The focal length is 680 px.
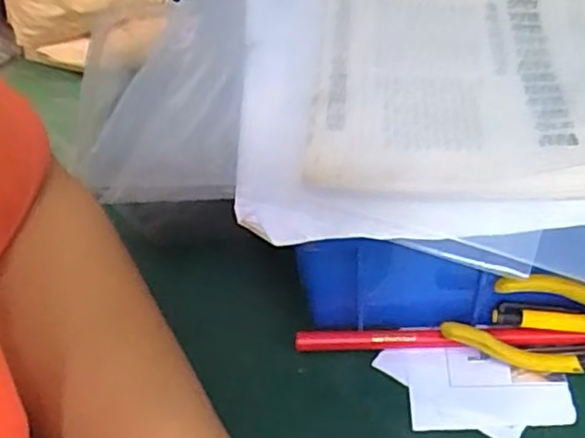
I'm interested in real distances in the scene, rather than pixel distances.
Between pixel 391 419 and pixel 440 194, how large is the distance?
0.359 ft

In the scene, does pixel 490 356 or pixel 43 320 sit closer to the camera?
pixel 43 320

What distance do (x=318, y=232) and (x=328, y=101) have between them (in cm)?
7.7

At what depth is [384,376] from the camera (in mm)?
318

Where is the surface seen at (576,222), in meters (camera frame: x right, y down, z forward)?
(0.107, 0.001, 0.250)

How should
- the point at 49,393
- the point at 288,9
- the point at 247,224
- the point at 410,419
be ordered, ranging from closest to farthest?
the point at 49,393, the point at 247,224, the point at 410,419, the point at 288,9

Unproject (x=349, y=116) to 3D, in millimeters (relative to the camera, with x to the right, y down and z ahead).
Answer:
(25, -44, 297)

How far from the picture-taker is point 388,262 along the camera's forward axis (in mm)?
310

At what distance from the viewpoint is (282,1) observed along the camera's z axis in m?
0.352

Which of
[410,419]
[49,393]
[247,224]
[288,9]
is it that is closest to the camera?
[49,393]

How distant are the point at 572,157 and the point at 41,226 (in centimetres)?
21.0

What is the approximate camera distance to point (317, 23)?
1.120ft

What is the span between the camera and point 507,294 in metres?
0.306

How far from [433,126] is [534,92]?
4.9cm

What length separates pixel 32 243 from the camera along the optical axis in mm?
266

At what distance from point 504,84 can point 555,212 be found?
0.080m

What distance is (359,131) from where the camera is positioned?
291 mm

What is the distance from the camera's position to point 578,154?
266 millimetres

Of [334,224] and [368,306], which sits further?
[368,306]

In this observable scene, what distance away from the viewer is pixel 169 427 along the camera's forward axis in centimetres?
23.3

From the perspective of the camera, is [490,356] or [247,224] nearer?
[247,224]

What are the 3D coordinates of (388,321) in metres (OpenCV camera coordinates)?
(0.047, 0.050, 0.327)

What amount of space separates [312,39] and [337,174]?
93 millimetres
